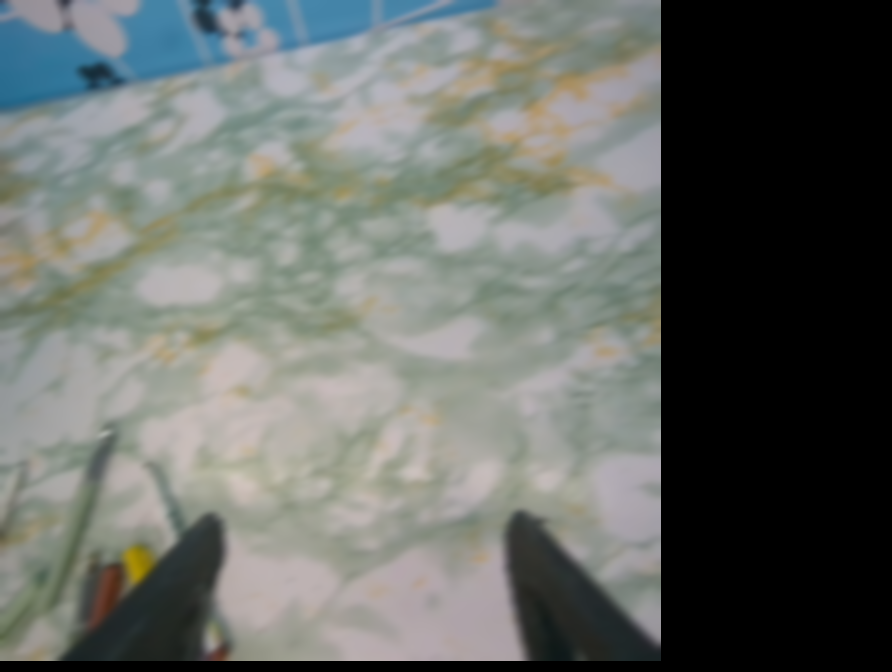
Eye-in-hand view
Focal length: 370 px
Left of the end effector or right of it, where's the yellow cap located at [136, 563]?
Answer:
Left
